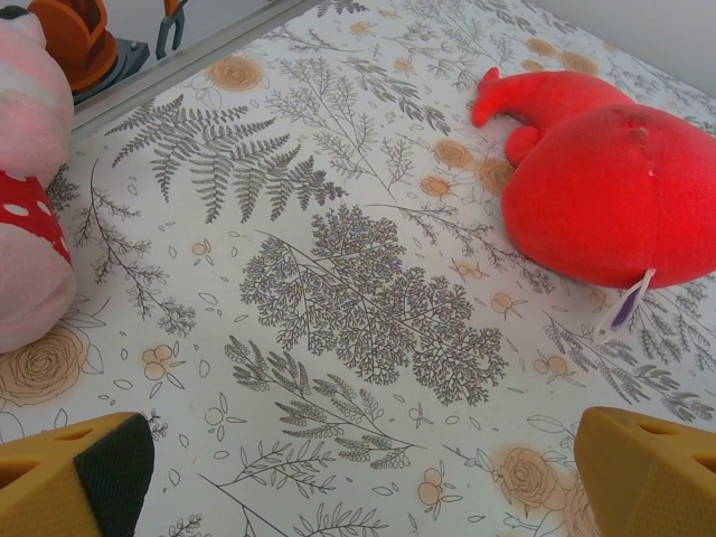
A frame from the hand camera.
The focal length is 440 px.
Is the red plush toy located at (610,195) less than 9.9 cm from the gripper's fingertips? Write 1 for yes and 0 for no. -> 0
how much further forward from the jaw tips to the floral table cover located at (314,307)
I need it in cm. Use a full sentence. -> The gripper's remaining advance to be level with the floral table cover located at (314,307) is 14.3 cm.
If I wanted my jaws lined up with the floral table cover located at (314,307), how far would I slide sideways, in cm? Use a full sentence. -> I need to move sideways to line up with the floral table cover located at (314,307), and the move is 2.5 cm to the left.
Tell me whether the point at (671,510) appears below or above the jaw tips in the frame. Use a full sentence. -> The point at (671,510) appears below the jaw tips in the frame.
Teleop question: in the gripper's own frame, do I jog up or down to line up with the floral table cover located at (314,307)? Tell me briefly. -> It's down in the gripper's frame.
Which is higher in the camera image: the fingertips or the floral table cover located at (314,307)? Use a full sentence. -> In the camera image, the floral table cover located at (314,307) appears higher than the fingertips.
